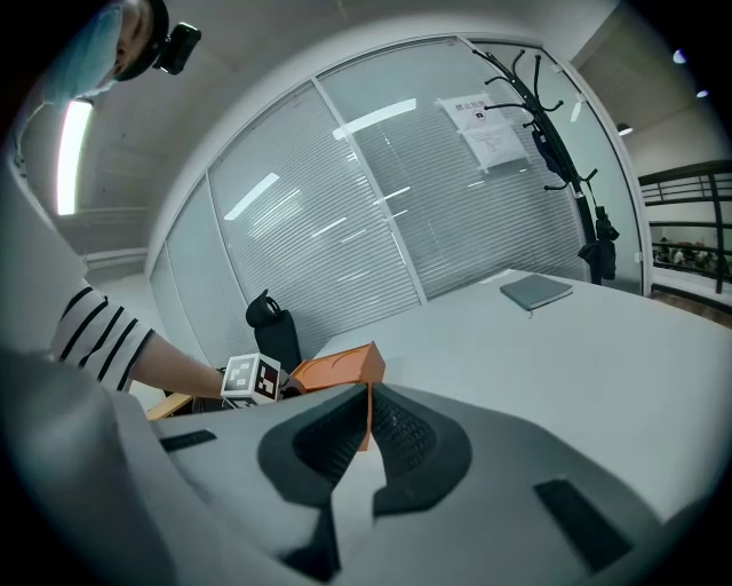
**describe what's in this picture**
A wrist-camera view of a gripper at an orange box-like object by a white table with a grey notebook on it, with a masked person in a striped sleeve on the left and frosted glass panels and a black coat stand behind.

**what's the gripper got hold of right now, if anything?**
It looks to be gripping the edge of an orange box-like object between its dark textured fingers.

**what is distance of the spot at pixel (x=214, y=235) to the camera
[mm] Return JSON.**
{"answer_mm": 1027}

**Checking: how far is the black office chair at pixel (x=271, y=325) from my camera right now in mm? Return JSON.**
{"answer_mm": 856}

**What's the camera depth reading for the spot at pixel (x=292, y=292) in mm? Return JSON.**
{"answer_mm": 988}

